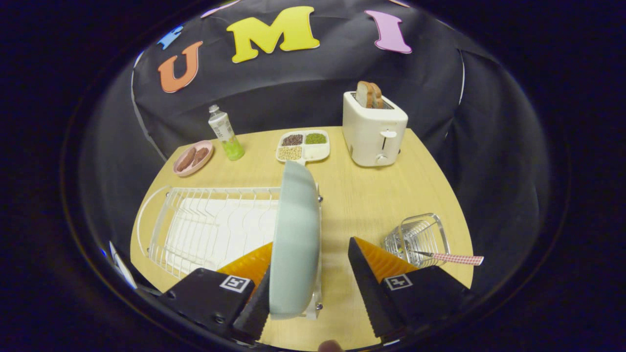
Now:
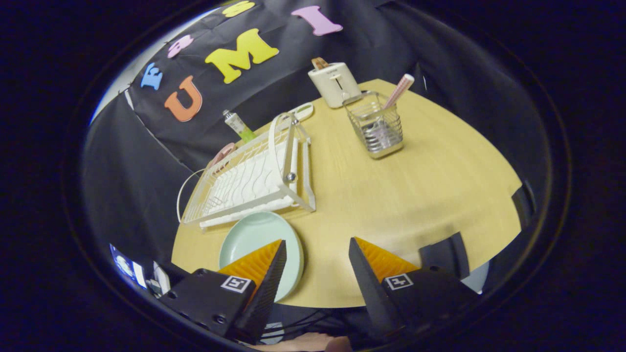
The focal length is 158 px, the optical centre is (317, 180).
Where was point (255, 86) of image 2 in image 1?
[264, 78]
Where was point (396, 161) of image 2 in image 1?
hidden
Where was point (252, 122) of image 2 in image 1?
[241, 126]
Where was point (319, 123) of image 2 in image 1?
[332, 179]
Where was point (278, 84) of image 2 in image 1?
[294, 87]
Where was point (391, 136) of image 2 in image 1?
hidden
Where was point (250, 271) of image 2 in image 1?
on the gripper
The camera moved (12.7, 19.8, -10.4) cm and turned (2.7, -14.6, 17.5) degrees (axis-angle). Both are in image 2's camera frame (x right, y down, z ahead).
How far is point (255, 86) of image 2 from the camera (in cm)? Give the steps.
In image 1: (264, 78)
Lens distortion: too large to triangulate
Depth ≈ 63.2 cm
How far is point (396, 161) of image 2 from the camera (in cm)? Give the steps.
In image 1: hidden, so can't triangulate
Depth ≈ 23.6 cm
